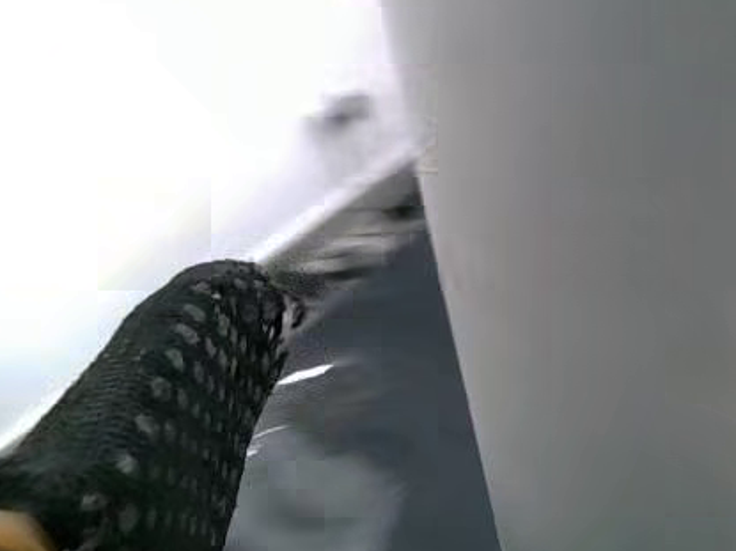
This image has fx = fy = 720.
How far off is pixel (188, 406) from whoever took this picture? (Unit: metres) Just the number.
0.067

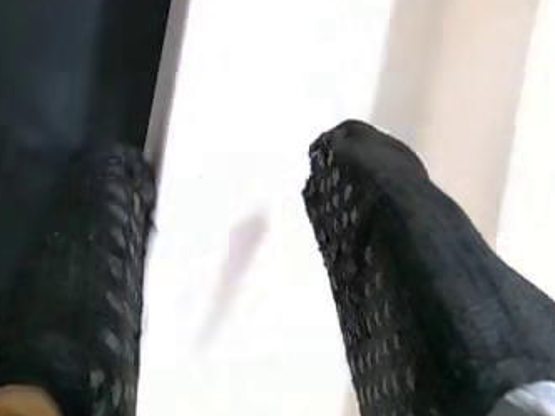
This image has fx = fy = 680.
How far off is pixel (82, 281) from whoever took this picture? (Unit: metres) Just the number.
0.065

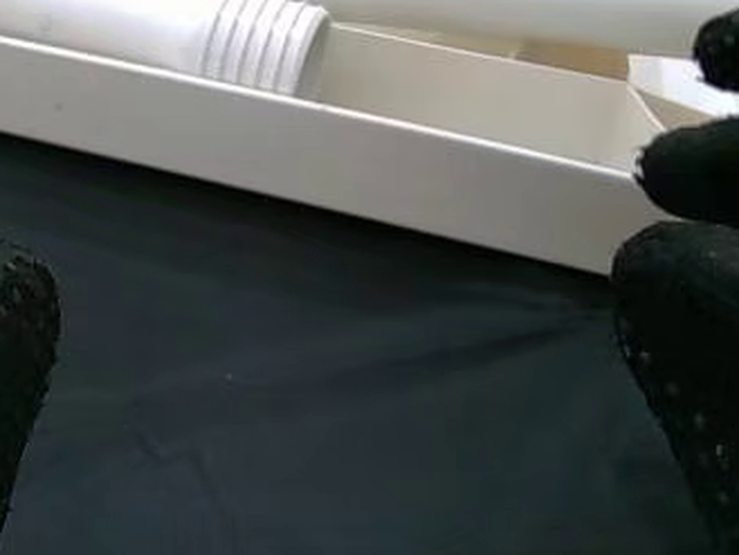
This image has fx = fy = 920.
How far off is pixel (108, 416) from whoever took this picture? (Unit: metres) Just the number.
0.211

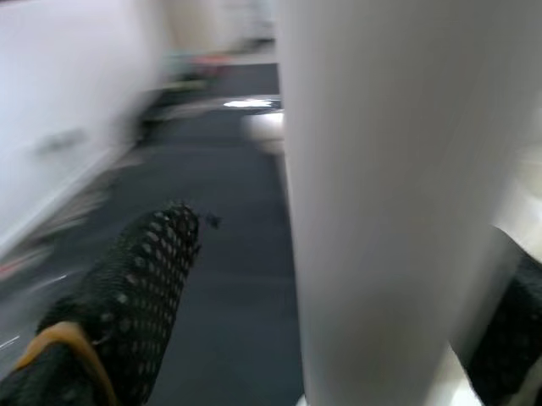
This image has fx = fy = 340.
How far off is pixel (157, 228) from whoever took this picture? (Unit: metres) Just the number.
0.071

